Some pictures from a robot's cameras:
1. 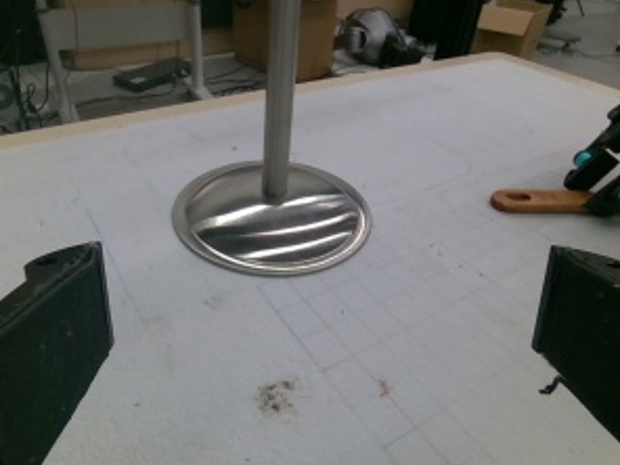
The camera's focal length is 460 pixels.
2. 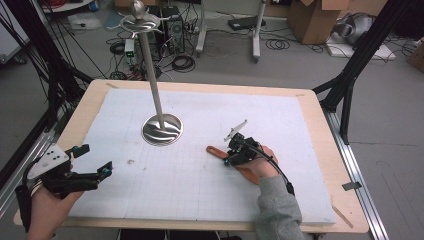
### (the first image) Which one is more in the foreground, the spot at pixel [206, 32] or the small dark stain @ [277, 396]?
small dark stain @ [277, 396]

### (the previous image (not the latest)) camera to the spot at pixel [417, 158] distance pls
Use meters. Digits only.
0.442

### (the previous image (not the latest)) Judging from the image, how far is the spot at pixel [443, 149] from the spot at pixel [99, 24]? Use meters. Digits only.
1.775

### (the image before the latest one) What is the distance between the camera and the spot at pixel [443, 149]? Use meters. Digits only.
0.460

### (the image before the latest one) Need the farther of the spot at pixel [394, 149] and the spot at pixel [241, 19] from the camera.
spot at pixel [241, 19]

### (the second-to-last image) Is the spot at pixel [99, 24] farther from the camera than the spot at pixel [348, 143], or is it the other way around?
spot at pixel [99, 24]

